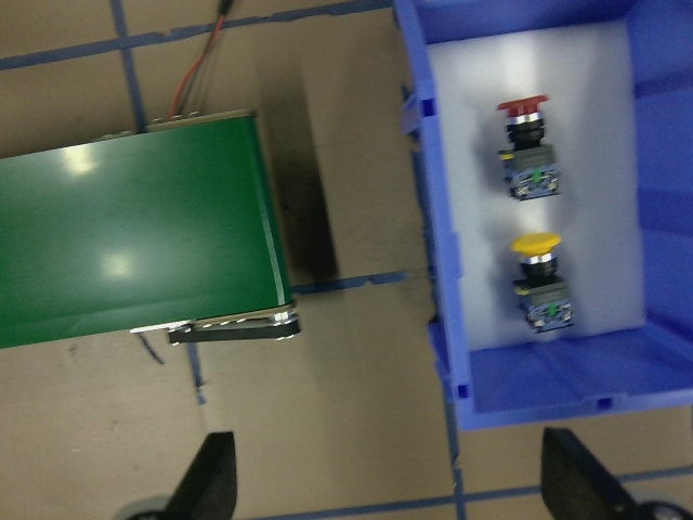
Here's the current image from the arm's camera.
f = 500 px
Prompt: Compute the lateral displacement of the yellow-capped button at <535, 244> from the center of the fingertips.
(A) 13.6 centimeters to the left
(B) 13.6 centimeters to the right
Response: B

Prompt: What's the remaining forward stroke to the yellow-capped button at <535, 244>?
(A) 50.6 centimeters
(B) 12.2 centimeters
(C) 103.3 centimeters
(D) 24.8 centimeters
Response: D

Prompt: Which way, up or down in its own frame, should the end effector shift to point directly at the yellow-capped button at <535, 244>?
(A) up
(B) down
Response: A

